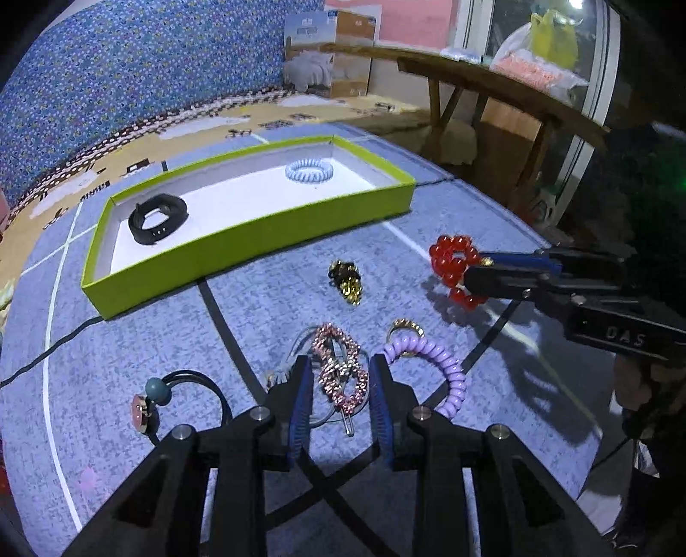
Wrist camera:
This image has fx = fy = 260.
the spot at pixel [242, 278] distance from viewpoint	166 millimeters
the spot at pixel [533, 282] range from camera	106 millimeters
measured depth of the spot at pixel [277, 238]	177 millimeters
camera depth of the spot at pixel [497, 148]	934 millimeters
